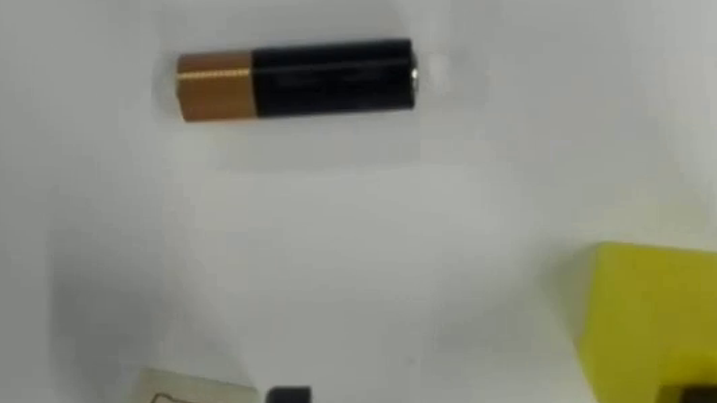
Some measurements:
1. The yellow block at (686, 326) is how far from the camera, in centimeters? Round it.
17 centimeters
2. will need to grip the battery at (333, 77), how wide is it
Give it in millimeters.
13 millimeters
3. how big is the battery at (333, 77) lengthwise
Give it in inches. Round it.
2 inches
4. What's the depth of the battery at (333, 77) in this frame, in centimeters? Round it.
19 centimeters
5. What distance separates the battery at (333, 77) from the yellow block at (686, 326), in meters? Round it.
0.08 meters
